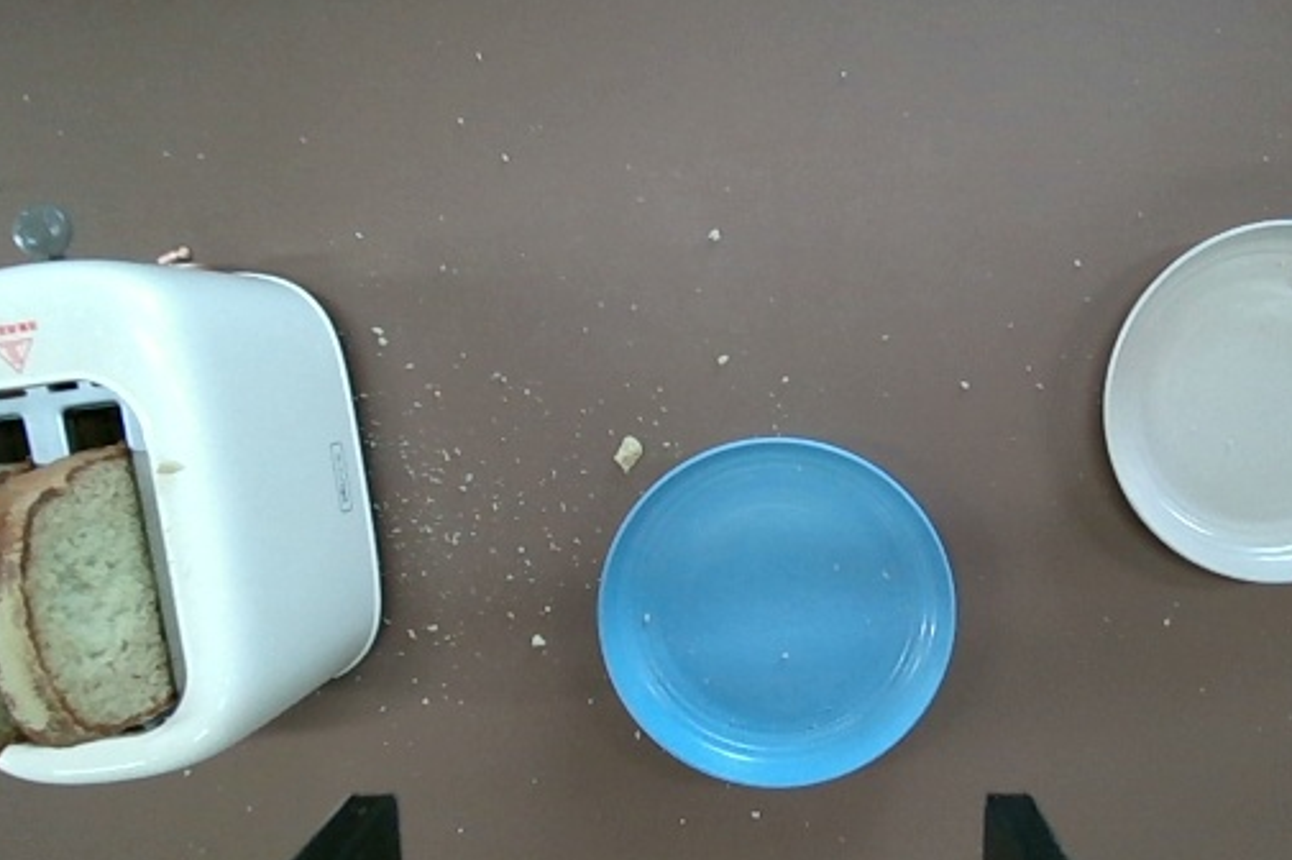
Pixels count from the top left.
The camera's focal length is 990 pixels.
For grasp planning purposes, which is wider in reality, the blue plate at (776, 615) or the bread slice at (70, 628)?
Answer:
the blue plate
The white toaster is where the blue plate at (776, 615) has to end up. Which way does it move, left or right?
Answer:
left
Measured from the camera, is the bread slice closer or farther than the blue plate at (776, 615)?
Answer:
closer
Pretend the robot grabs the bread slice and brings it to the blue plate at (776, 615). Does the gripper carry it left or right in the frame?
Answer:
right
